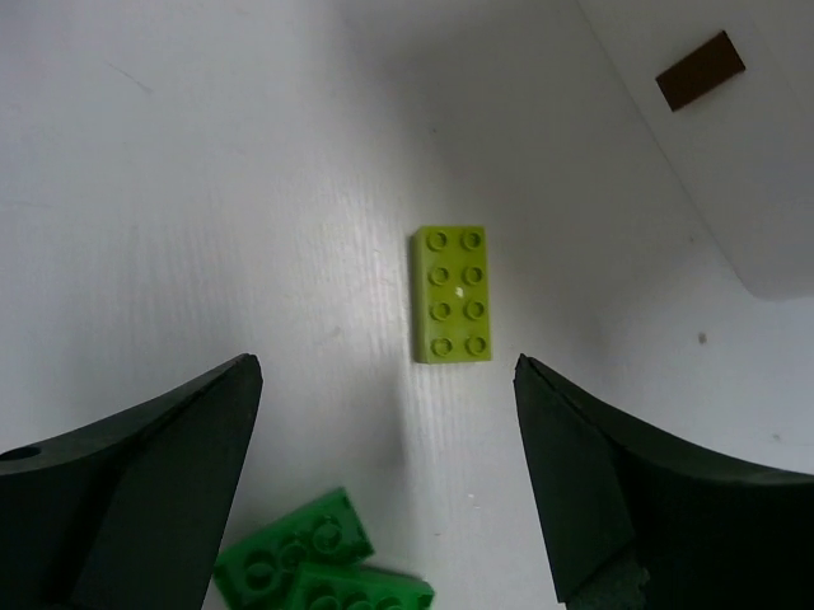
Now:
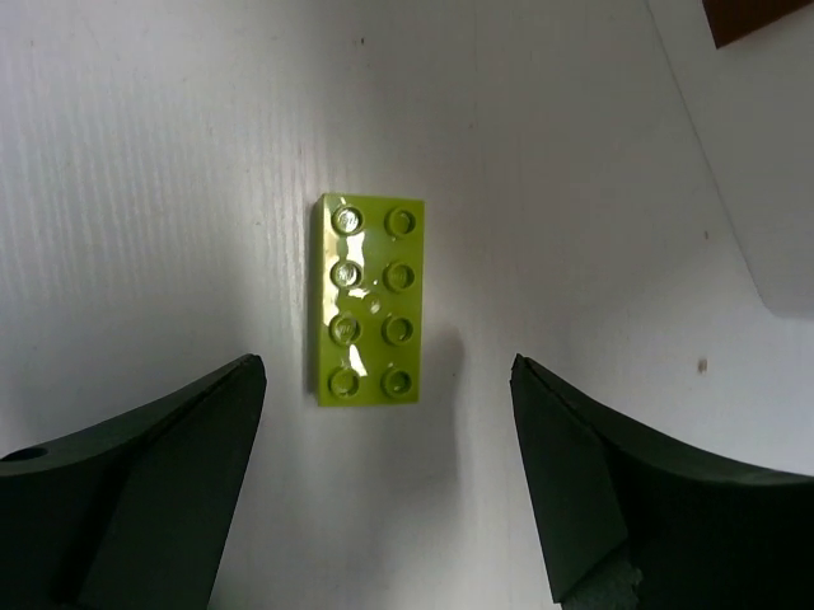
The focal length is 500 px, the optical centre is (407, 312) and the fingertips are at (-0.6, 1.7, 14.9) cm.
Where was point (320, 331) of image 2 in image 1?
[424, 312]
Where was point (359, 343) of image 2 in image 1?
[450, 319]
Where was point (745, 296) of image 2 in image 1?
[731, 284]
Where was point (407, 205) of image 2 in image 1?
[474, 229]
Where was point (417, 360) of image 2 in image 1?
[488, 329]
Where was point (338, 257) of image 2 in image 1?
[432, 264]
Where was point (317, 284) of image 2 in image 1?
[419, 283]
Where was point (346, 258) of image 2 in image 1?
[437, 265]
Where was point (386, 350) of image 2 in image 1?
[467, 323]
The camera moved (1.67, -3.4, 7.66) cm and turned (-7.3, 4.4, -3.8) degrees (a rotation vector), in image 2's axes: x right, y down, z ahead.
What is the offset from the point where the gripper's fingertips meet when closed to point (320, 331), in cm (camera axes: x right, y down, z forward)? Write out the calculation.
Same point in image 1: (424, 312)
Lens distortion: small
Corrected for the turn = (424, 312) rotated by (7.3, -4.4, 3.8) degrees = (388, 248)
Parallax in y = 248 - 331 = -83 px
Pixels from centre = 248 - 312 = -64 px
Depth = (focal length * move down - pixels from centre * move ahead) / parallax = (500 * (-3.4) - (-64) * 7.66) / (-83) = (-1700 - (-490.24)) / (-83) = -1209.76 / (-83) = 14.6 cm
Right of the camera = (x - centre x) * depth / focal length = (320 - 407) * 14.6 / 500 = -2.5 cm
Down from the camera = (y - centre y) * depth / focal length = (331 - 312) * 14.6 / 500 = 0.6 cm
From the fingertips = (right, down, depth) - fingertips = (-2.5, 0.6, 14.6) - (-0.6, 1.7, 14.9) = (-1.9, -1.1, -0.3) cm
Is that point where the fingertips would close? maybe
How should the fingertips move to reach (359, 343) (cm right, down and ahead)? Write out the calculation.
Same point in image 1: (450, 319)
Lens distortion: small
Corrected for the turn = (450, 319) rotated by (7.3, -4.4, 3.8) degrees = (413, 257)
Parallax in y = 257 - 343 = -86 px
Pixels from centre = 257 - 312 = -55 px
Depth = (focal length * move down - pixels from centre * move ahead) / parallax = (500 * (-3.4) - (-55) * 7.66) / (-86) = (-1700 - (-421.3)) / (-86) = -1278.7 / (-86) = 14.9 cm
Right of the camera = (x - centre x) * depth / focal length = (359 - 407) * 14.9 / 500 = -1.4 cm
Down from the camera = (y - centre y) * depth / focal length = (343 - 312) * 14.9 / 500 = 0.9 cm
From the fingertips = (right, down, depth) - fingertips = (-1.4, 0.9, 14.9) - (-0.6, 1.7, 14.9) = (-0.8, -0.8, 0.0) cm
Is that point where the fingertips would close? maybe
